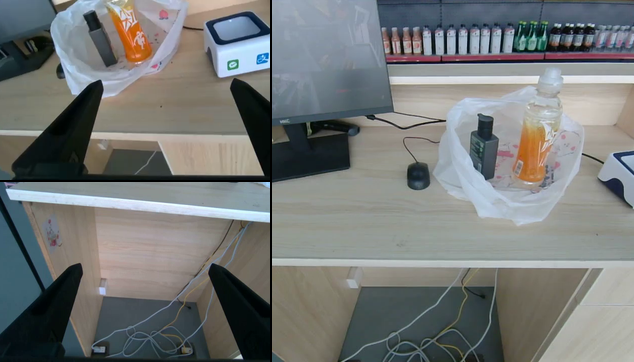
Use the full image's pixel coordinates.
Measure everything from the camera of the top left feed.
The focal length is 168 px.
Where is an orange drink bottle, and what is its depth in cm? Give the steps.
Position in the image: (129, 30)
Edge pixels: (118, 34), (140, 25)
Apparent span = √((140 - 118)² + (34 - 25)²) = 24 px
True span ≈ 5.0 cm
Depth = focal length × true span / apparent span = 168 × 5.0 / 24 = 35.0 cm
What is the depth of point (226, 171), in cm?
30.1
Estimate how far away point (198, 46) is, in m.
0.43
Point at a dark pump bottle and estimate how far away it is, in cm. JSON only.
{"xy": [98, 41], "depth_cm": 42.4}
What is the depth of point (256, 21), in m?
0.31
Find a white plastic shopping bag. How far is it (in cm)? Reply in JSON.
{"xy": [81, 76], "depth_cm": 35.7}
